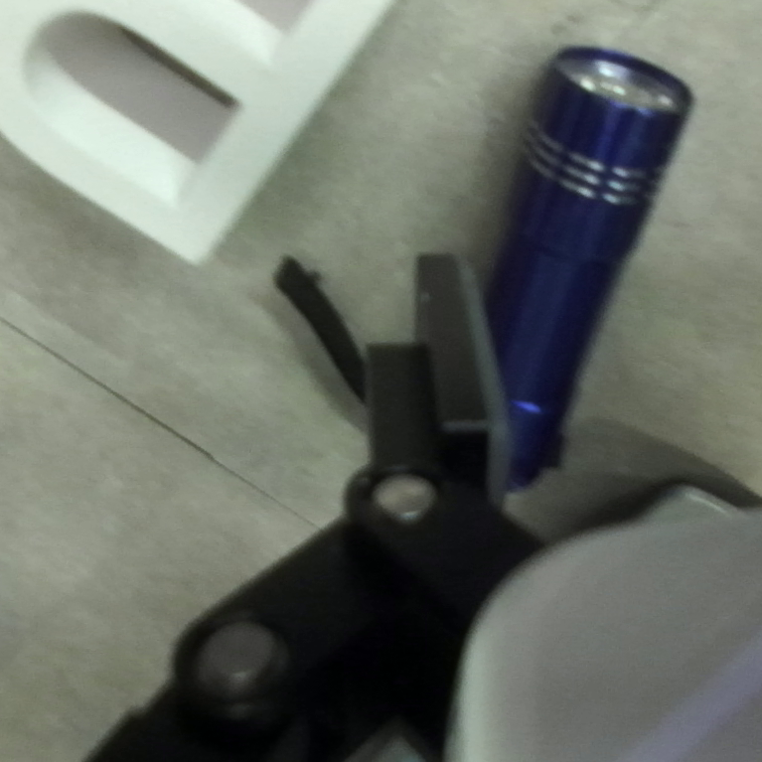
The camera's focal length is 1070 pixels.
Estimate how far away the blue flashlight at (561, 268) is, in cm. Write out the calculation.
True size: about 2.2 cm
Endpoints: (500, 245), (612, 287)
Size in pixels = sqrt((612 - 500)^2 + (287 - 245)^2) = 120 px
Distance = focal length * true size / size in pixels = 1070 * 2.2 / 120 = 19.6 cm
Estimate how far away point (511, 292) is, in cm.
19.8
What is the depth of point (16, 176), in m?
0.215
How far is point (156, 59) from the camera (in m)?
0.185
